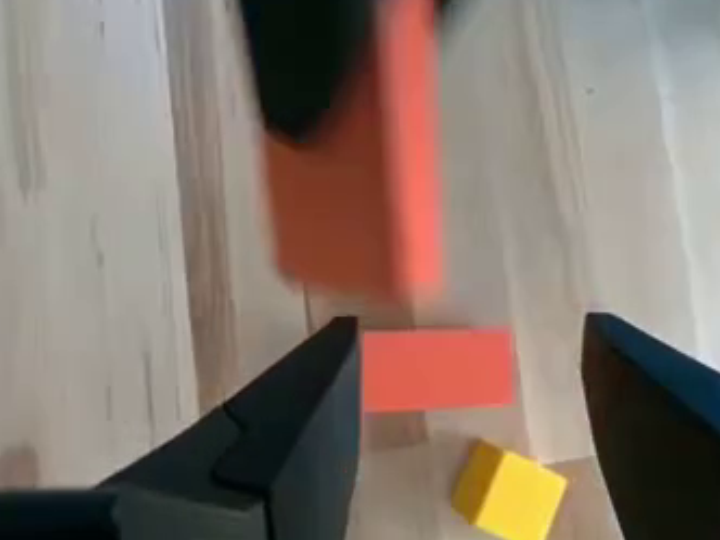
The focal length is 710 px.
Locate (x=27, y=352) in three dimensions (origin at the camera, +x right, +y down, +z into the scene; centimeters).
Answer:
(-12.1, 3.0, 26.9)

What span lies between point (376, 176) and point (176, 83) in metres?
0.20

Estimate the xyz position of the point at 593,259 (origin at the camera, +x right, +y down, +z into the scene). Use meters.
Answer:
(0.106, -0.005, 0.313)

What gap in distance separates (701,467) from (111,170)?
0.25 meters

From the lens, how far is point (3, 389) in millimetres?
266

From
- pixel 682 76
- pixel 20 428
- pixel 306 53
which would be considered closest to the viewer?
pixel 306 53

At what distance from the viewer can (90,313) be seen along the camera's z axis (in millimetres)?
273

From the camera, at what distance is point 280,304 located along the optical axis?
28.6cm

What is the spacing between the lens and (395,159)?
0.11m

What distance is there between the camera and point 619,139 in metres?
0.32

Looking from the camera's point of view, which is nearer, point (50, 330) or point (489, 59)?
point (50, 330)

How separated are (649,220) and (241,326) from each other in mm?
190

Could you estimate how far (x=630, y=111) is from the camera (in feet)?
1.05

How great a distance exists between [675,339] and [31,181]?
11.06 inches

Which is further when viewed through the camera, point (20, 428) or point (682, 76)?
point (682, 76)

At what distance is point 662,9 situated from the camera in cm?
32.8

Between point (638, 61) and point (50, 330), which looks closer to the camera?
point (50, 330)

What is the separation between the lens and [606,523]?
30.5 centimetres

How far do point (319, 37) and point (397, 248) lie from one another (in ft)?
0.12

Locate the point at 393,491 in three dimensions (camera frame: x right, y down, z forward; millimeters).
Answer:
(14, 89, 290)

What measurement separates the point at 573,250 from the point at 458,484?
0.11 metres

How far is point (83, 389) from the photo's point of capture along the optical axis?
0.27m

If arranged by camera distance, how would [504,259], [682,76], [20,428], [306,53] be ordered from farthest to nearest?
[682,76]
[504,259]
[20,428]
[306,53]
